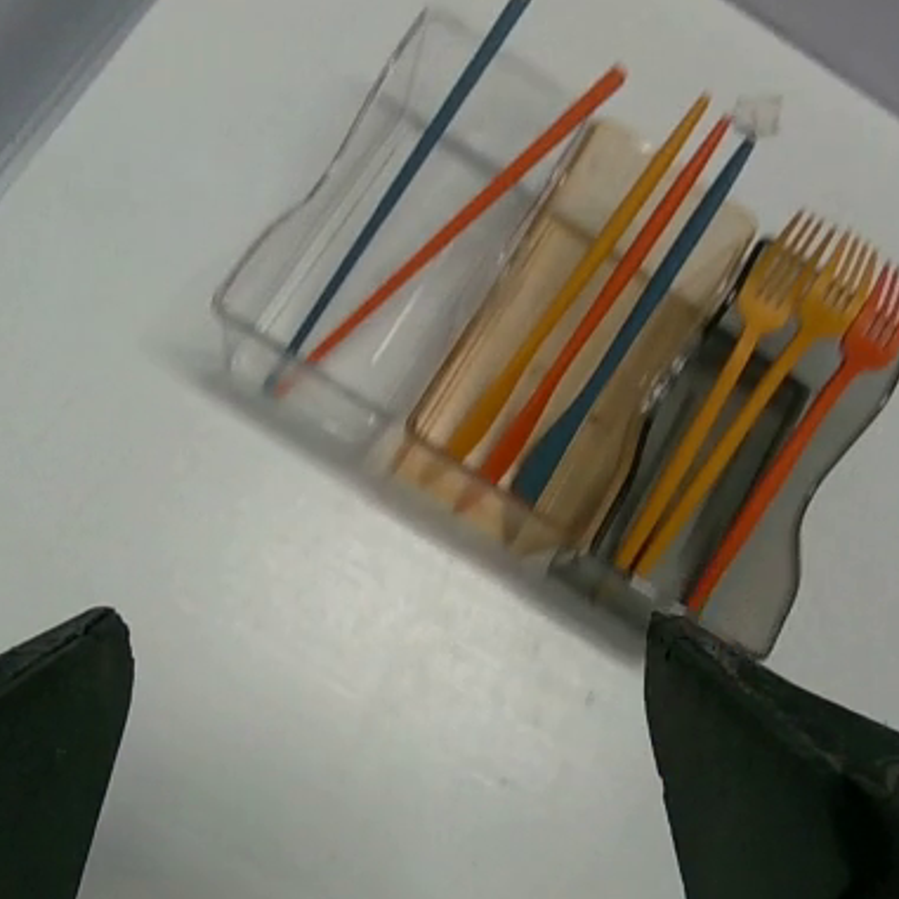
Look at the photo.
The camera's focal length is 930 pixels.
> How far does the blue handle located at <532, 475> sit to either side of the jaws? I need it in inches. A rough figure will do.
right: 2 inches
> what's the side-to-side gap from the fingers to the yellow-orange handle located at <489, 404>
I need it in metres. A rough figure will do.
right: 0.03 metres
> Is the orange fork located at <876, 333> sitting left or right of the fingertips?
right
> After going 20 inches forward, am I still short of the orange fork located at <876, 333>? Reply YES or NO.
NO
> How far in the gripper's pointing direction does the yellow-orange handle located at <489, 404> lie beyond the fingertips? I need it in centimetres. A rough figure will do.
21 centimetres
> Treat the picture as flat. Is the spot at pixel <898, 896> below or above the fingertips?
below
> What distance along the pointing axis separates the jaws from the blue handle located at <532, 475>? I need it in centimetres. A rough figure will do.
19 centimetres
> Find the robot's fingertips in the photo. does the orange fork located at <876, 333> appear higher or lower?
higher
